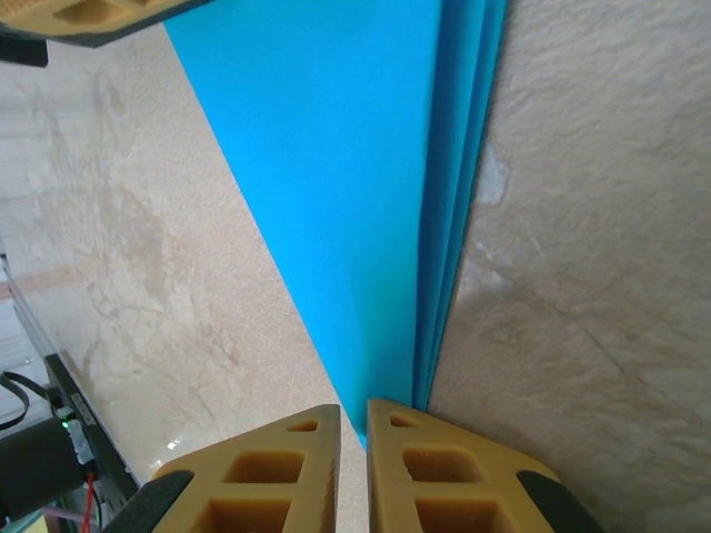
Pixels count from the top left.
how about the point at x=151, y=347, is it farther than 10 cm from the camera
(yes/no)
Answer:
Yes
